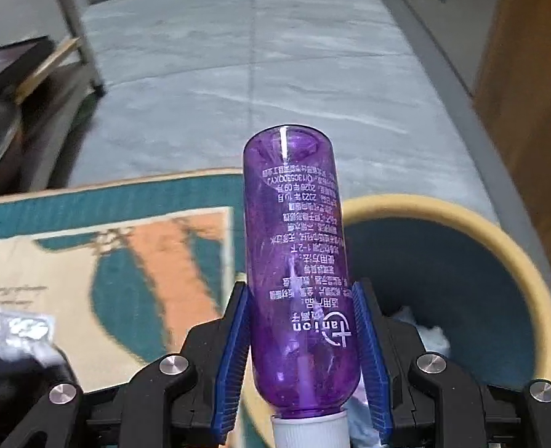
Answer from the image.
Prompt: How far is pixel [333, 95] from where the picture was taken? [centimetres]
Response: 82.1 cm

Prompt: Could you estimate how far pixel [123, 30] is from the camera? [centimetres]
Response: 114.6 cm

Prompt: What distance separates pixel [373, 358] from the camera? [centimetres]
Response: 8.5 cm

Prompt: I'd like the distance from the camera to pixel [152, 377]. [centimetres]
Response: 7.6 cm

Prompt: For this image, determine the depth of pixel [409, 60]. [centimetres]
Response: 89.0 cm

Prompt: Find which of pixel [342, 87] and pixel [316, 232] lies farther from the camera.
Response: Pixel [342, 87]

